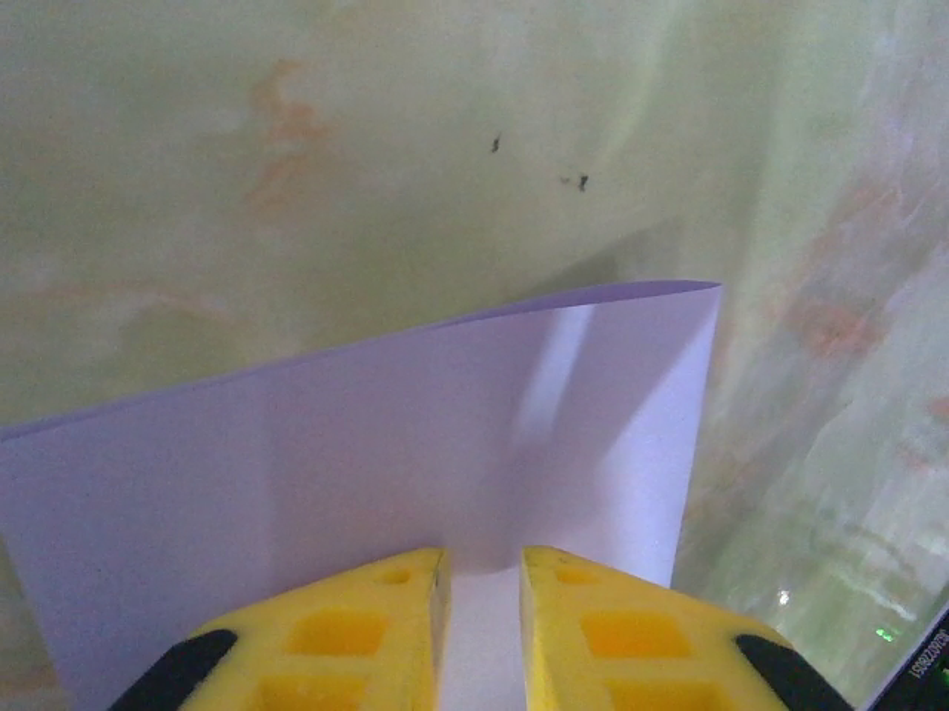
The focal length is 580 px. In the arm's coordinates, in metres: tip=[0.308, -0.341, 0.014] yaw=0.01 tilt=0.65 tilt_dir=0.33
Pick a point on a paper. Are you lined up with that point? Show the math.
Paper: at (498, 430)
Spot straight below the gripper: (481, 537)
Gap right in the image: about -0.001 m
Gap up in the image: about 0.021 m
Image right, in the arm's axes = (cos(yaw), sin(yaw)) = (cos(0.01), sin(0.01)) = (1.000, 0.010)
Image up, in the arm's axes = (-sin(yaw), cos(yaw)) = (-0.010, 1.000)
Move = gap right * image right + gap up * image up = -0.001 * (1.000, 0.010) + 0.021 * (-0.010, 1.000) = (-0.001, 0.021) m
New position = tip + move = (0.308, -0.341) + (-0.001, 0.021) = (0.307, -0.320) m
Distance to move = sqrt((-0.001)^2 + 0.021^2) = 0.021 m
Lined up (within 0.02 m)? 0.021 >= 0.02, so no
